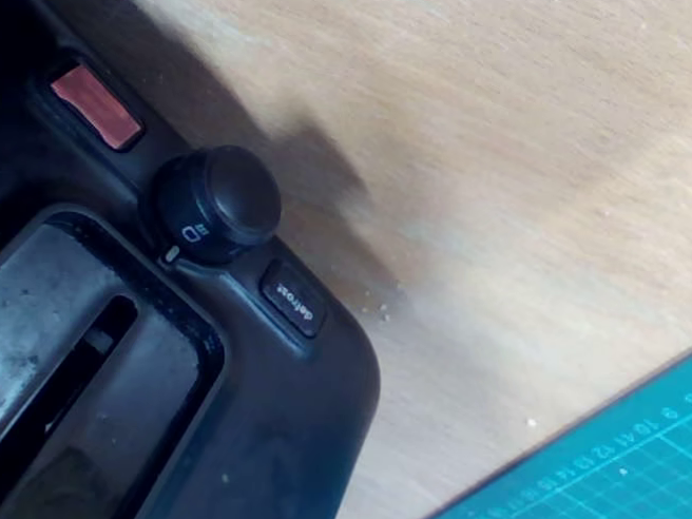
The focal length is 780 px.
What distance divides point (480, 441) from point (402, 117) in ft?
0.638

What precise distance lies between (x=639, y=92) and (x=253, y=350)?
0.160 meters

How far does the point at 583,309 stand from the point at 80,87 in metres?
0.210

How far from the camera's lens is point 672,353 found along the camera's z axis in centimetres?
32.7

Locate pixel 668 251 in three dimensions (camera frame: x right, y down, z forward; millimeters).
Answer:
(126, -3, 294)

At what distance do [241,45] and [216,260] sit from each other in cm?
8.6

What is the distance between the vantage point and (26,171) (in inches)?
9.67

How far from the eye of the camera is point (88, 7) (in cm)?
32.1

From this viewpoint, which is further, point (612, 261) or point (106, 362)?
point (612, 261)

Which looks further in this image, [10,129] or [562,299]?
[562,299]

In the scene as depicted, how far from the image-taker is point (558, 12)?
0.251 meters

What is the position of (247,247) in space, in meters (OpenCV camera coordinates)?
(-0.034, -0.004, 0.275)

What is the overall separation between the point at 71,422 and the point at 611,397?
9.36 inches

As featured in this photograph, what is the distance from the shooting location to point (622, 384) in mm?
349

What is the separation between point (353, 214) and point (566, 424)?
0.501ft

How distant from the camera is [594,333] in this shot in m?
0.335

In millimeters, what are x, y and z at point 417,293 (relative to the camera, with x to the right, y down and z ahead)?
(32, 16, 357)

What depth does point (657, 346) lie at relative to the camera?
327mm

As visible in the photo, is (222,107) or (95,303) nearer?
(95,303)

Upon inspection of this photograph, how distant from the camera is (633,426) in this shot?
14.20 inches

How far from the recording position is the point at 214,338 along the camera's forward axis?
0.267m
